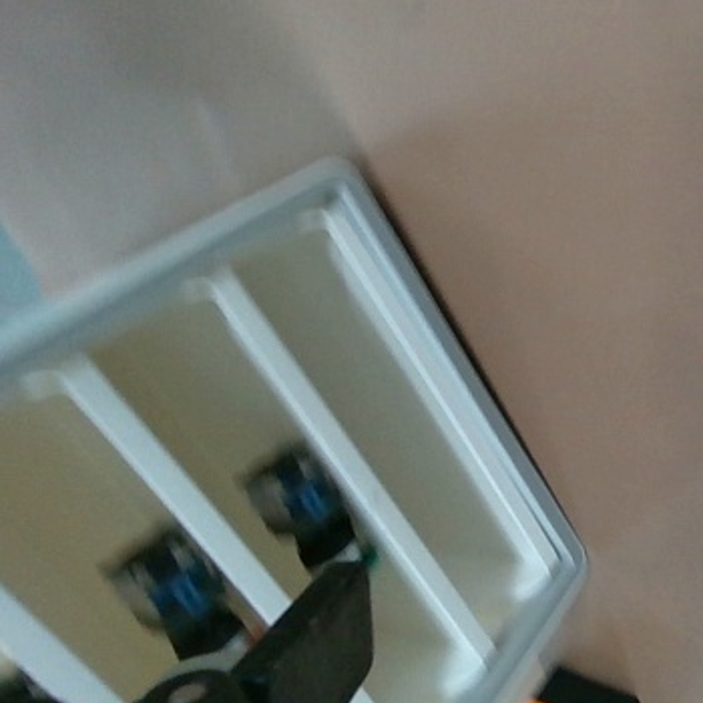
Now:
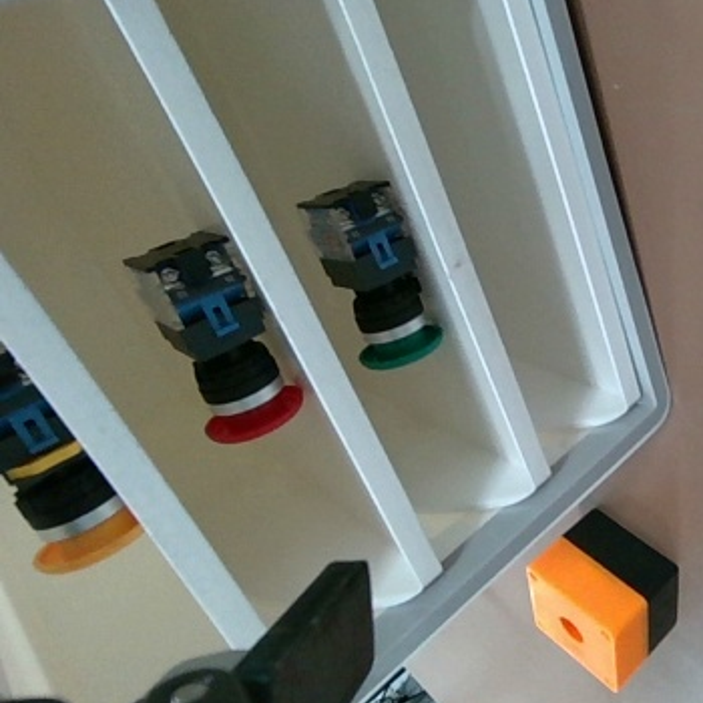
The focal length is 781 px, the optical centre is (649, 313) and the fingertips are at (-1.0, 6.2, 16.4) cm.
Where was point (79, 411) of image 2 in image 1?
out of view
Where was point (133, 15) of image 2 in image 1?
[85, 385]
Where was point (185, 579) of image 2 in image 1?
out of view
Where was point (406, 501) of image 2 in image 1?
out of view
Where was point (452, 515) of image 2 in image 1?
out of view
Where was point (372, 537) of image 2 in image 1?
out of view
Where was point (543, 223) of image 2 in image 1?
[441, 440]
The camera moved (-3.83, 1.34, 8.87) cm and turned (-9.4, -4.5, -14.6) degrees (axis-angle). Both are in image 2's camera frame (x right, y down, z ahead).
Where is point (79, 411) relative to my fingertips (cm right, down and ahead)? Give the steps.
In image 1: out of view, so can't triangulate
Depth ~ 21.9 cm
Right of the camera ~ -16.2 cm
Down from the camera ~ 2.8 cm
Offset = (right, down, depth) - fingertips = (-16.2, 2.8, 21.9) - (-1.0, 6.2, 16.4) = (-15.2, -3.4, 5.5) cm
Between the fingers? no
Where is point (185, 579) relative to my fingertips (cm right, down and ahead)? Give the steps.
In image 1: out of view, so can't triangulate
Depth ~ 25.0 cm
Right of the camera ~ -15.0 cm
Down from the camera ~ 8.6 cm
Offset = (right, down, depth) - fingertips = (-15.0, 8.6, 25.0) - (-1.0, 6.2, 16.4) = (-14.0, 2.4, 8.6) cm
Between the fingers? no
